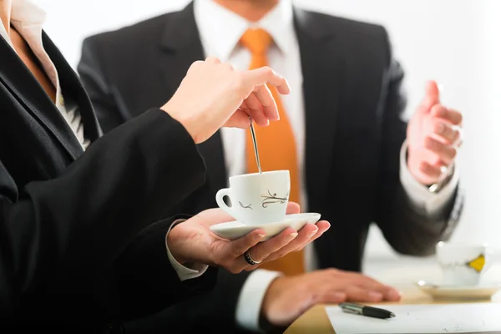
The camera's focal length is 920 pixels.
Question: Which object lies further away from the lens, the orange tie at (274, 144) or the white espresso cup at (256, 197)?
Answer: Of the orange tie at (274, 144) and the white espresso cup at (256, 197), the more distant from the viewpoint is the orange tie.

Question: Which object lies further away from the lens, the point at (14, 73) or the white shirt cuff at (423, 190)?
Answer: Of the point at (14, 73) and the white shirt cuff at (423, 190), the more distant from the viewpoint is the white shirt cuff at (423, 190).

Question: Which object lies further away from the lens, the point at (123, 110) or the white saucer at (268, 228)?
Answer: Of the point at (123, 110) and the white saucer at (268, 228), the more distant from the viewpoint is the point at (123, 110).

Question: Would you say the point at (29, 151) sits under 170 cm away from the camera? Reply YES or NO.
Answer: YES

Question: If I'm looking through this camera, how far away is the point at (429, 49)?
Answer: The camera is separated from the point at (429, 49) by 173.1 cm.

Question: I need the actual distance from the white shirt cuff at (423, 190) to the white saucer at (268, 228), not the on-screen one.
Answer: distance from the white shirt cuff at (423, 190) to the white saucer at (268, 228) is roughly 61.9 cm

